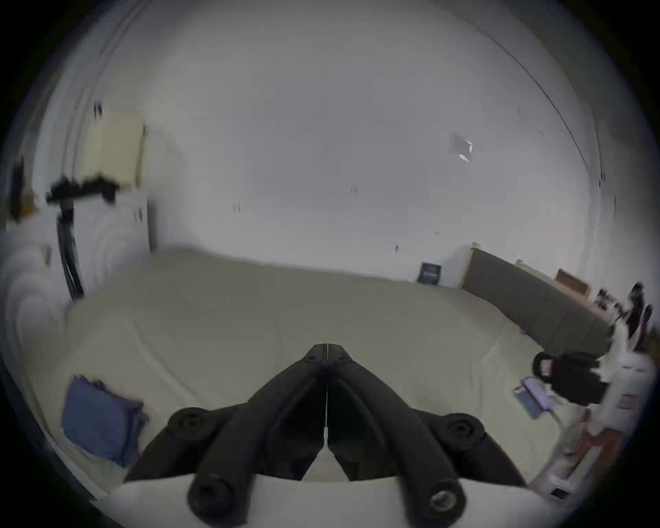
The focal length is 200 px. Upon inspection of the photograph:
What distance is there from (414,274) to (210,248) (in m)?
1.31

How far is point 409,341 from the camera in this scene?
59.3cm

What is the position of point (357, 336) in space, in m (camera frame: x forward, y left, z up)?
(0.593, -0.087, -0.228)

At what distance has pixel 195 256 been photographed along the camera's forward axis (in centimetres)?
99.0

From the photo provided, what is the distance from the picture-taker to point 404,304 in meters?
0.85

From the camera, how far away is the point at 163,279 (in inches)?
25.50

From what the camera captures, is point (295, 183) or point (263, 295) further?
point (295, 183)

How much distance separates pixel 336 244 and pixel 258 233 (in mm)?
454

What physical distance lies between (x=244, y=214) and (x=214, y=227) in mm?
211

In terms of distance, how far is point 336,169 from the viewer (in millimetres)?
988

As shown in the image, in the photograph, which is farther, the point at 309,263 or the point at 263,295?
the point at 309,263

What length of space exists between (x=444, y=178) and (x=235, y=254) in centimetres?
140.0

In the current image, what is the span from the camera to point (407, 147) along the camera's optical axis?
0.97 metres

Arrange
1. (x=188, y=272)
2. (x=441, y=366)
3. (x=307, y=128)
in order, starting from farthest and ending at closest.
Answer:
(x=307, y=128)
(x=188, y=272)
(x=441, y=366)

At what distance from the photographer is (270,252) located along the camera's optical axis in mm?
1093

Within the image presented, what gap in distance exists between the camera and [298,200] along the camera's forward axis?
1022 mm

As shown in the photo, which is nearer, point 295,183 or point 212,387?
point 212,387

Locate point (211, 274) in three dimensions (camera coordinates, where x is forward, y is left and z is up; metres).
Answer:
(0.813, 0.562, -0.047)

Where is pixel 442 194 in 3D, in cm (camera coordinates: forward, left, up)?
(108.5, -72.9, 46.0)

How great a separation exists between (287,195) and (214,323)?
0.76 meters

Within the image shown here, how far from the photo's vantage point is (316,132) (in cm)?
90.9

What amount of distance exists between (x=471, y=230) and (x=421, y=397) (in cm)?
129.5

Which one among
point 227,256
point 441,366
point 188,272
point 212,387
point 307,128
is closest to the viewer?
point 212,387
